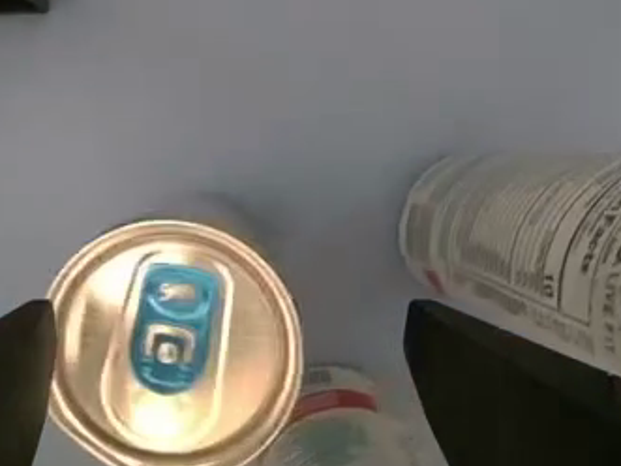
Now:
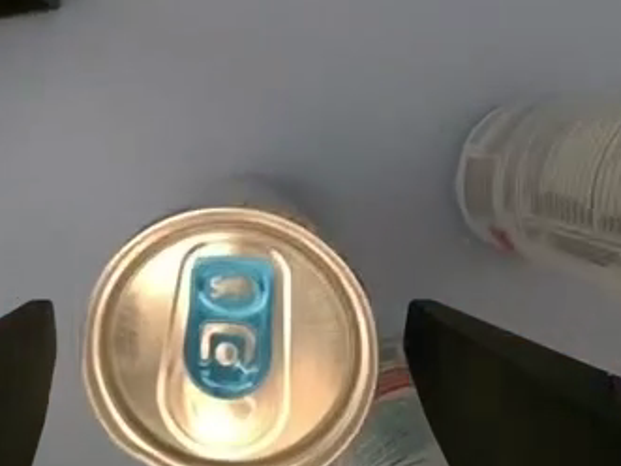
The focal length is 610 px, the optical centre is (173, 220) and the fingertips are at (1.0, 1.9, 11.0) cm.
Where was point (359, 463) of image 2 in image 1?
out of view
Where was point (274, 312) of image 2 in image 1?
[215, 320]
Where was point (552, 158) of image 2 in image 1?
[483, 214]
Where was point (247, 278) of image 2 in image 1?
[194, 287]
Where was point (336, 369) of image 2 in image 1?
[264, 375]
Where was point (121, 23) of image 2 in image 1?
[107, 33]
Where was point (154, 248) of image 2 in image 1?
[111, 252]
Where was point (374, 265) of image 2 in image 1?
[317, 292]
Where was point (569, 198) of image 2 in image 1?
[493, 252]
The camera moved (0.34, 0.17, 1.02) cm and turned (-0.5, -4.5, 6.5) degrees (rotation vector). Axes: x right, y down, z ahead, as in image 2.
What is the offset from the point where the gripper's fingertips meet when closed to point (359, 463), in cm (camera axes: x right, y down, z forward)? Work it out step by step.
Match in image 1: out of view, so can't triangulate
Depth ≈ 16.8 cm
Right of the camera = (x - centre x) × depth / focal length = (359 - 173) × 16.8 / 610 = 5.1 cm
Down from the camera = (y - centre y) × depth / focal length = (463 - 220) × 16.8 / 610 = 6.7 cm
Offset = (right, down, depth) - fingertips = (5.1, 6.7, 16.8) - (1.0, 1.9, 11.0) = (4.1, 4.8, 5.8) cm
Would closing now pinch that exact spot? no
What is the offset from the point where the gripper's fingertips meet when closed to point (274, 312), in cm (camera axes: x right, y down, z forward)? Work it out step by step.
Match in image 1: (215, 320)
Lens distortion: small, but the parallax is too slight for a reliable depth
Depth ≈ 9.5 cm
Right of the camera = (x - centre x) × depth / focal length = (274 - 173) × 9.5 / 610 = 1.6 cm
Down from the camera = (y - centre y) × depth / focal length = (312 - 220) × 9.5 / 610 = 1.4 cm
Offset = (right, down, depth) - fingertips = (1.6, 1.4, 9.5) - (1.0, 1.9, 11.0) = (0.6, -0.5, -1.5) cm
Would closing now pinch that exact spot? yes
